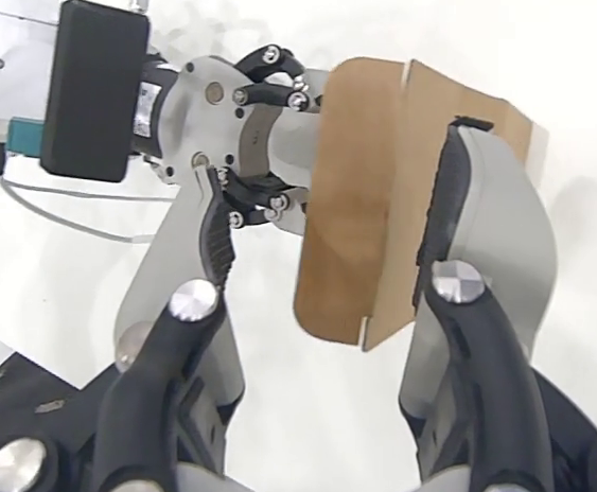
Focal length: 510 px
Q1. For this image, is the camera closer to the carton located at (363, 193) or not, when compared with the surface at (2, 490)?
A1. no

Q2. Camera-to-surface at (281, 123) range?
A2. ~27.7 centimetres

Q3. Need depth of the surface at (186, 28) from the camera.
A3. ~37.4 centimetres

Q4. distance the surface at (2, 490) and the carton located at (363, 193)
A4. ~9.3 centimetres

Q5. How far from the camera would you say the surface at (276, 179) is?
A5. ~29.4 centimetres

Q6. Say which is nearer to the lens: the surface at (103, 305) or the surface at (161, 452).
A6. the surface at (161, 452)

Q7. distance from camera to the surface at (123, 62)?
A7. ~18.8 centimetres

